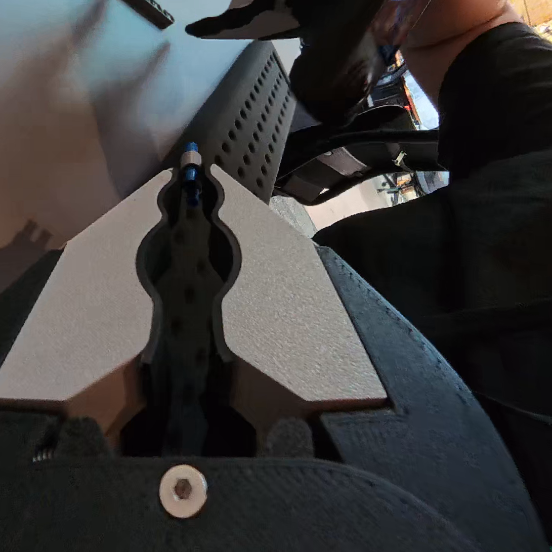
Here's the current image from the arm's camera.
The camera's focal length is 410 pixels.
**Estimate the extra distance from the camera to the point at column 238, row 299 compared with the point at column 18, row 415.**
2.3 cm.

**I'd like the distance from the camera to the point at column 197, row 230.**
23.9 cm.

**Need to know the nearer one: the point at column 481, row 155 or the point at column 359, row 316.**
The point at column 359, row 316.

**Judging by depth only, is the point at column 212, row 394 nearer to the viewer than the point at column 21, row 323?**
No.

